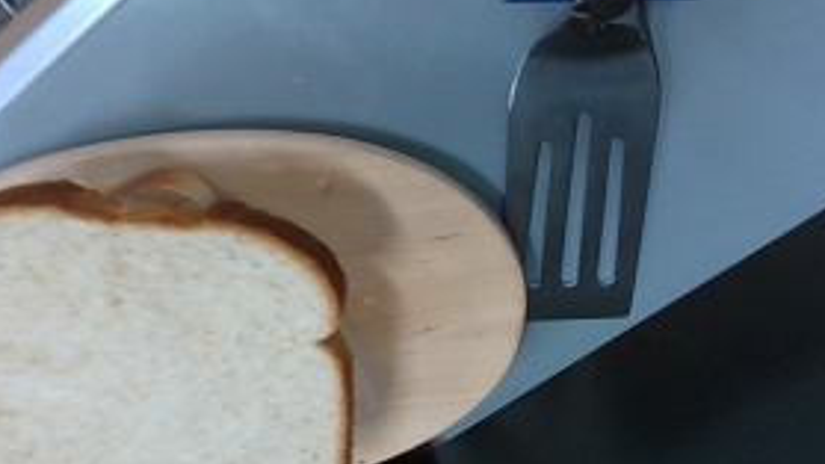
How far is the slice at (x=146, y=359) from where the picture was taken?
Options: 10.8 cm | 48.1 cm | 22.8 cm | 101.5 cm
22.8 cm
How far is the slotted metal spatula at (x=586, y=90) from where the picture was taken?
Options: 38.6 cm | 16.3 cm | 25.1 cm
25.1 cm
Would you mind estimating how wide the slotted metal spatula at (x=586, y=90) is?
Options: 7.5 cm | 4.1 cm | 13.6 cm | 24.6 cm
4.1 cm
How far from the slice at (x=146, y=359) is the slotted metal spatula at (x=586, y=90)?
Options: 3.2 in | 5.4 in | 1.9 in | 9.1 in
5.4 in
